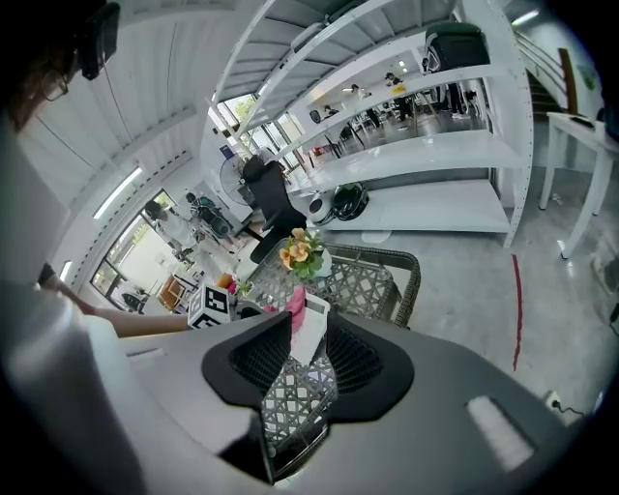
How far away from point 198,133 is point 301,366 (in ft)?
13.93

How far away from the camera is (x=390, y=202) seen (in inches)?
47.99

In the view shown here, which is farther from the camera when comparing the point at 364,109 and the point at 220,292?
the point at 364,109

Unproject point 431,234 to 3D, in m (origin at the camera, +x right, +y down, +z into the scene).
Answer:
(0.936, -0.052, 0.944)

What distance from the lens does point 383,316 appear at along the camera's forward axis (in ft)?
0.88

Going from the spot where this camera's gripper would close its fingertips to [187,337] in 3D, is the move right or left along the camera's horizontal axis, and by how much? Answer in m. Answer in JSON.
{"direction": "left", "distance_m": 0.056}

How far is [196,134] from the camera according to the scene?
7.786ft

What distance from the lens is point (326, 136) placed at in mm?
2121

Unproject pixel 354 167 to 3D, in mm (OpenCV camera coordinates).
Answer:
(337, -569, 1038)

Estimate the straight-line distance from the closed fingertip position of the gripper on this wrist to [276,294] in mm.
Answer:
431

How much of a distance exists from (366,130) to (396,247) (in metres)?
4.62

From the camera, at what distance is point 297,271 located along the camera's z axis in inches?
14.33

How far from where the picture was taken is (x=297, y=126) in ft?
17.09

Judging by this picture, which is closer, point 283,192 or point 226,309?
point 226,309

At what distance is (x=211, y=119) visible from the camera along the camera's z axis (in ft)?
10.29

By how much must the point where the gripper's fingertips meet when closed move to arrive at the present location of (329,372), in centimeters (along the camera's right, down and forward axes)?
(4.4, 21.2, 12.8)

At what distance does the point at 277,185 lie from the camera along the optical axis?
115.6cm

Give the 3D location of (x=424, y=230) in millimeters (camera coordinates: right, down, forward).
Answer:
(908, -85, 1003)

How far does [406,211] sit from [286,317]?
1.26m

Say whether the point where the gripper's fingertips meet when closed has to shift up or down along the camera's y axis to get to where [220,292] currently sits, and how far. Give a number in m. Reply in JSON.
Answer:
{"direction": "down", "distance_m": 0.056}

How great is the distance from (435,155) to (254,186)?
1440 mm

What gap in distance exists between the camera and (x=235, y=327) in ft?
0.24

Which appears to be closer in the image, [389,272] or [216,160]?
[389,272]

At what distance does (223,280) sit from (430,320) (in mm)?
2038

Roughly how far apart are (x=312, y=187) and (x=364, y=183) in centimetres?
71.6

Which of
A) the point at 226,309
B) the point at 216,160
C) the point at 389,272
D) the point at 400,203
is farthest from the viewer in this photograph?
the point at 216,160

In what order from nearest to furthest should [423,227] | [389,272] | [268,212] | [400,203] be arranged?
1. [389,272]
2. [423,227]
3. [400,203]
4. [268,212]
